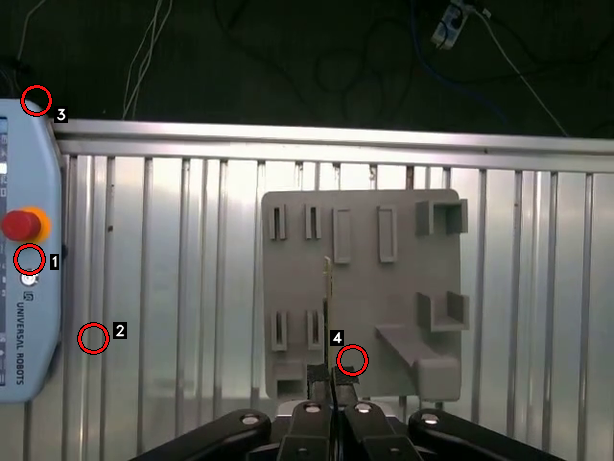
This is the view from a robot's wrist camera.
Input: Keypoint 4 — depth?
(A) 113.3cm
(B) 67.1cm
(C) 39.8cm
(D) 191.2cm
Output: C
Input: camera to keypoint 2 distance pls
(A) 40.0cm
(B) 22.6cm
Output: A
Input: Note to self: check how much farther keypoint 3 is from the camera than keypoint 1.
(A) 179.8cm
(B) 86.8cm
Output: B
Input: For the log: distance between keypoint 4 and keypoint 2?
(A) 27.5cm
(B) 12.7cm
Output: A
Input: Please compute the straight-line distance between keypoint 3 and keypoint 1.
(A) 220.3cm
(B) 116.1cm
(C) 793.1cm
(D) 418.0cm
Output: B
